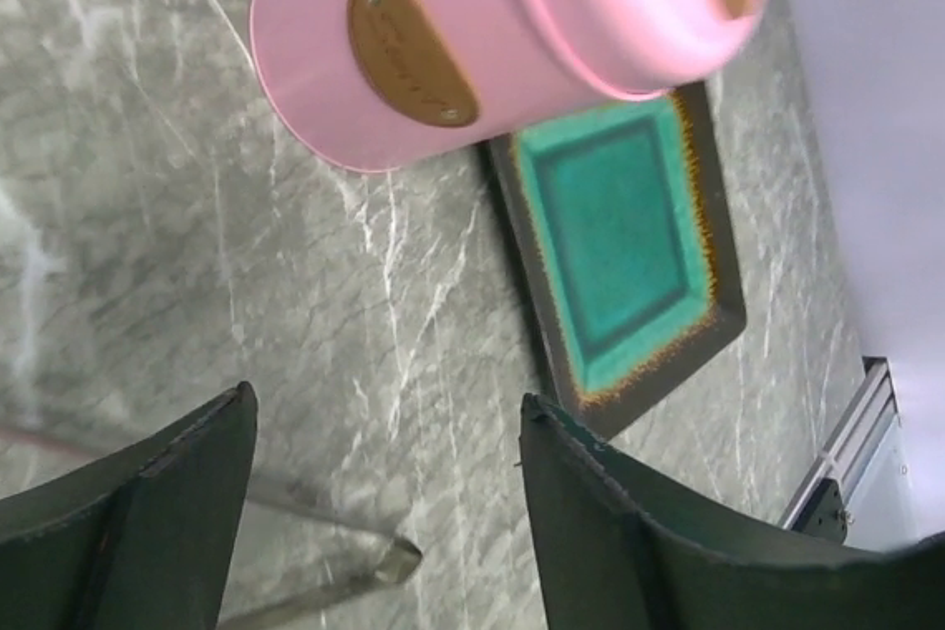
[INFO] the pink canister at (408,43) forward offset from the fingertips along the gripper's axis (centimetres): 12
